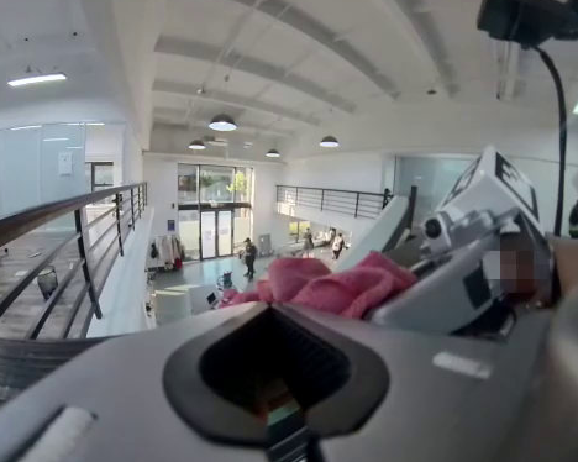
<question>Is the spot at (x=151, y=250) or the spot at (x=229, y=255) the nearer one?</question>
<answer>The spot at (x=151, y=250).</answer>
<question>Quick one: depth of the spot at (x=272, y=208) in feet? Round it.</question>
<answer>28 ft.</answer>
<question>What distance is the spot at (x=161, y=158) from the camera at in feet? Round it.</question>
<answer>18 ft.</answer>
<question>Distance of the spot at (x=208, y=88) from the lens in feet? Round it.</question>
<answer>12 ft.</answer>
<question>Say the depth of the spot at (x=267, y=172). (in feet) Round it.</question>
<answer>26 ft.</answer>
